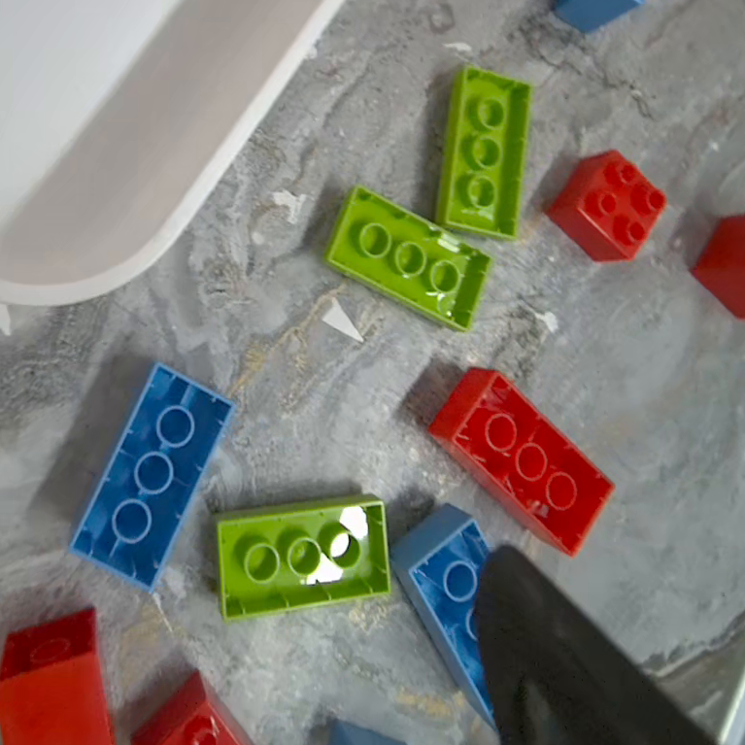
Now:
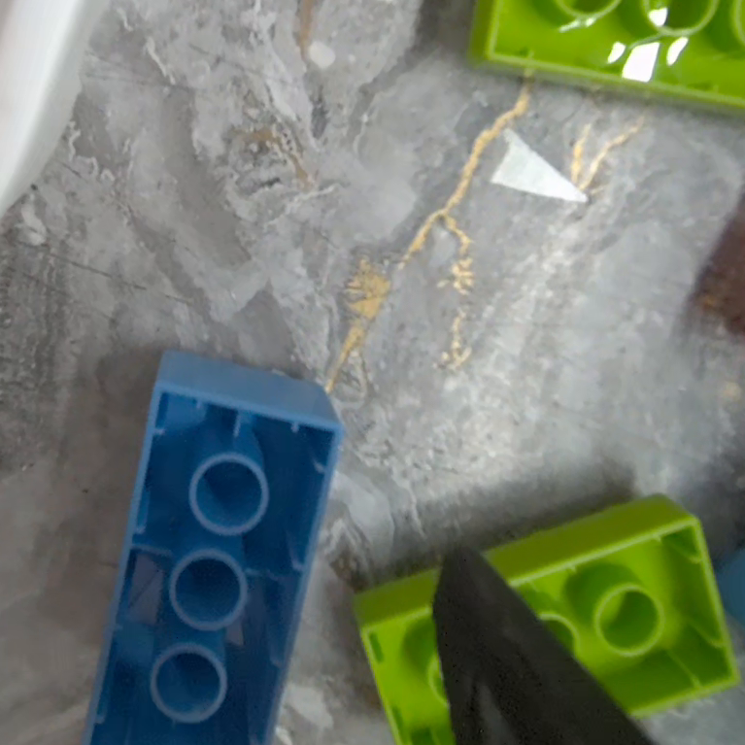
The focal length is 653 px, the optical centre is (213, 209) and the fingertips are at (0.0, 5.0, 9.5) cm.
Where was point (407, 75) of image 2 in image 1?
[293, 258]
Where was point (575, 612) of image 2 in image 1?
[322, 542]
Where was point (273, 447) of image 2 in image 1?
[199, 409]
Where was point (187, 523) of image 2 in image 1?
[151, 438]
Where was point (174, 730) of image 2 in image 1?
[117, 546]
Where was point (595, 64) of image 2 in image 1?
[374, 278]
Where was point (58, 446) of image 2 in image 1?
[80, 397]
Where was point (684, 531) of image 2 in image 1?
[377, 509]
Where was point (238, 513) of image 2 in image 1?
[177, 437]
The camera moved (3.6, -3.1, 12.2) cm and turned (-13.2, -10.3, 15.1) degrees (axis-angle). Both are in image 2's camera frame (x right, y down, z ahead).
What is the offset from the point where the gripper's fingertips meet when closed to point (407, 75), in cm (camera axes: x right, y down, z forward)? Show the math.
Same point in image 1: (293, 258)
Lens distortion: small
With the camera's turn undone = (293, 258) rotated by (13.2, 10.3, -15.1) degrees = (408, 67)
Disparity in y = 67 - 75 = -8 px, too small to triangulate
Depth by eye ≈ 12.2 cm
Right of the camera = (x - centre x) × depth / focal length = (407 - 213) × 12.2 / 653 = 3.6 cm
Down from the camera = (y - centre y) × depth / focal length = (75 - 209) × 12.2 / 653 = -2.5 cm
From the fingertips = (right, down, depth) - fingertips = (3.6, -2.5, 12.2) - (0.0, 5.0, 9.5) = (3.6, -7.5, 2.7) cm
Between the fingers? no
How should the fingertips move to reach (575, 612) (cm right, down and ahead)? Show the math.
Same point in image 1: (322, 542)
Lens distortion: small
With the camera's turn undone = (322, 542) rotated by (13.2, 10.3, -15.1) degrees = (496, 331)
Disparity in y = 331 - 612 = -281 px
Pixels from centre = 331 - 209 = 122 px
Depth = (focal length × move down - pixels from centre × move ahead) / disparity = (653 × (-3.1) - 122 × 12.2) / (-281) = (-2024.3 - 1488.4) / (-281) = -3512.7 / (-281) = 12.5 cm
Right of the camera ≈ 7.0 cm
Down from the camera ≈ 7.2 cm
From the fingertips = (right, down, depth) - fingertips = (7.0, 7.2, 12.5) - (0.0, 5.0, 9.5) = (7.0, 2.2, 3.0) cm
Between the fingers? no
